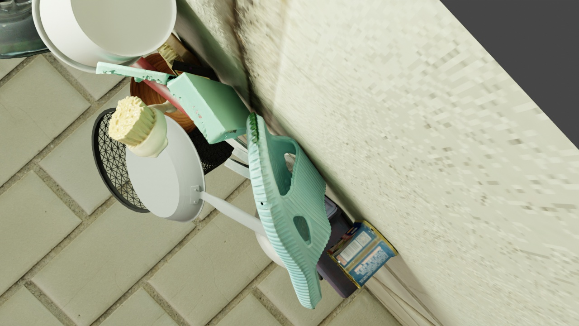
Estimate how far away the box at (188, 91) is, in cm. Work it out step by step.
Edge pixels: (101, 62), (227, 139)
True size ~ 16.0 cm
Apparent size = sqrt((227 - 101)**2 + (139 - 62)**2) = 148 px
Focal length ~ 420 px
Depth = focal length * true size / apparent size = 420 * 16.0 / 148 = 45.4 cm
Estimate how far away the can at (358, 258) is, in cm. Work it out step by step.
Edge pixels: (341, 269), (381, 233)
True size ~ 6.4 cm
Apparent size = sqrt((381 - 341)**2 + (269 - 233)**2) = 54 px
Depth = focal length * true size / apparent size = 420 * 6.4 / 54 = 49.8 cm
